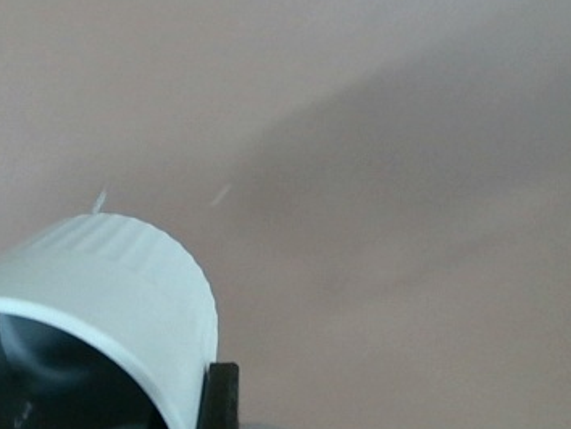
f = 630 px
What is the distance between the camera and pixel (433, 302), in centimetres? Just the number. 34.6
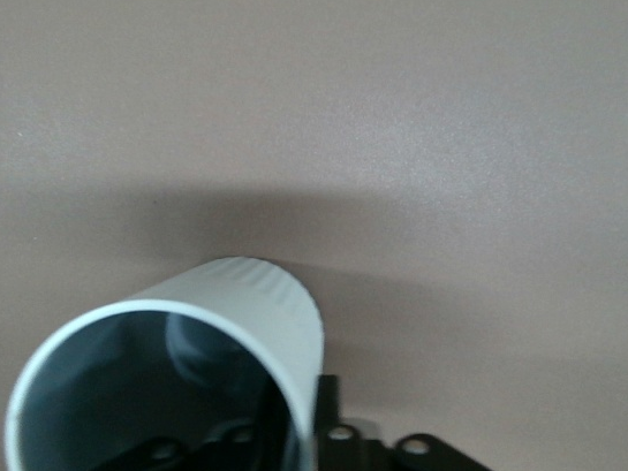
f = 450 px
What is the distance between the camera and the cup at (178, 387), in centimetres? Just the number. 20.1
